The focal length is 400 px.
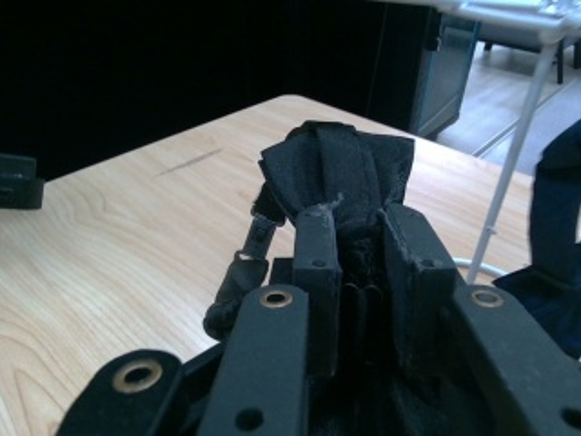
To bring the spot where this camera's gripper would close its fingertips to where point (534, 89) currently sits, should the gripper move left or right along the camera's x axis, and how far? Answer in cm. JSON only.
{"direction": "right", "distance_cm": 9.3}

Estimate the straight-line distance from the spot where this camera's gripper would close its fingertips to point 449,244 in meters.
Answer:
0.26

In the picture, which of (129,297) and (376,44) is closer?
(129,297)

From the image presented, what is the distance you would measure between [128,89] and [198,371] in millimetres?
1162

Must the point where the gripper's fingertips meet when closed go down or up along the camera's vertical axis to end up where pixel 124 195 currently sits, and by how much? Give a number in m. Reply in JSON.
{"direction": "up", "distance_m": 0.029}

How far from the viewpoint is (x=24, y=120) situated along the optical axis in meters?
0.94

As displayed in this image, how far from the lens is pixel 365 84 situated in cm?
133.7

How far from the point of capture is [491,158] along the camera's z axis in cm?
175.1

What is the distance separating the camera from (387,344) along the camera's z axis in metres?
0.09

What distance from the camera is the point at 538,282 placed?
166 millimetres

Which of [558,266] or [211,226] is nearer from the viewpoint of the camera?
[558,266]

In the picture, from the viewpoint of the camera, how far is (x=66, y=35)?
931 mm

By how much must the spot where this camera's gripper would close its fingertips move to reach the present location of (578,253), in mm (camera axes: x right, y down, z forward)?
(105, 9, 48)

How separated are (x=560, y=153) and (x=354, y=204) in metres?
0.07

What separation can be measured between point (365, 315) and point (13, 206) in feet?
0.96

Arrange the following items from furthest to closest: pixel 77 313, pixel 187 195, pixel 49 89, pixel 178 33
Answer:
pixel 178 33, pixel 49 89, pixel 187 195, pixel 77 313

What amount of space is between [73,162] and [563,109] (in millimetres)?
2490

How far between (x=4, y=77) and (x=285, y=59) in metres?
0.83

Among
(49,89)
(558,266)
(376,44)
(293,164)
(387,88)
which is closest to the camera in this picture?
(293,164)

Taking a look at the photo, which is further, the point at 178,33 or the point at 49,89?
the point at 178,33

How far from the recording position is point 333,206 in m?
0.11

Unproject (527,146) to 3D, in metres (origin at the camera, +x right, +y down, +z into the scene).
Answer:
(1.164, -0.352, 1.831)

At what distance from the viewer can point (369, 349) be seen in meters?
0.09

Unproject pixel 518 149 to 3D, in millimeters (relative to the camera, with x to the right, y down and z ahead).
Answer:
(113, -34, 186)

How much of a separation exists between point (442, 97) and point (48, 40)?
1.45m

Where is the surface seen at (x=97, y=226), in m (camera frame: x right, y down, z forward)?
(-0.172, 0.007, 0.370)

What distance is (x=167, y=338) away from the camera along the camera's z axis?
271 mm
